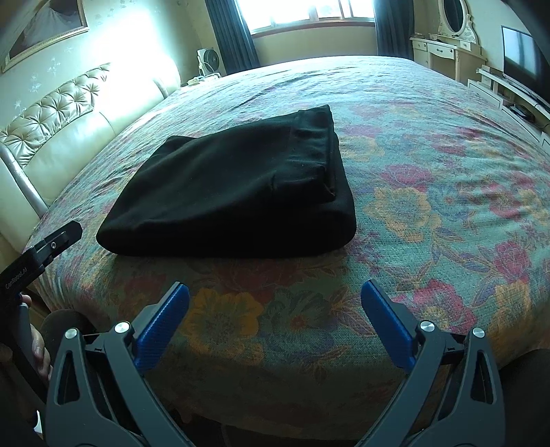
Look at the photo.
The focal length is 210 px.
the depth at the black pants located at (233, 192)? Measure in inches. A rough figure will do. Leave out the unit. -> 7
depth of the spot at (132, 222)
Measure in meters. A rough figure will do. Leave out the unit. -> 0.19
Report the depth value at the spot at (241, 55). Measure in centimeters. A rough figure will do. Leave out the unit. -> 221
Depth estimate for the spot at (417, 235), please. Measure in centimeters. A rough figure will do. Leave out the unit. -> 16
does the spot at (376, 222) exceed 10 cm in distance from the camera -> Yes
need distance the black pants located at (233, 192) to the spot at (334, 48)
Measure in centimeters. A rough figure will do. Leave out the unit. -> 322
